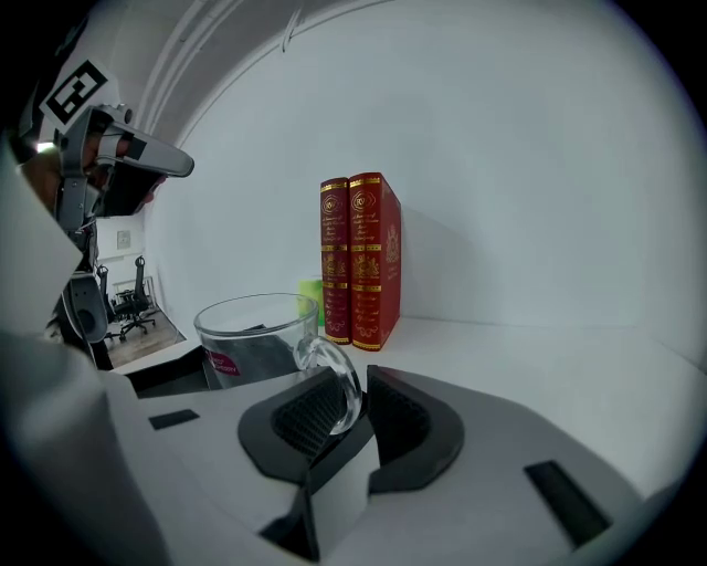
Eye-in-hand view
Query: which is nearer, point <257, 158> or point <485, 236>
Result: point <485, 236>
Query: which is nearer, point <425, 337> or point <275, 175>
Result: point <425, 337>
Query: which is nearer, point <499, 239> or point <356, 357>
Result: point <356, 357>
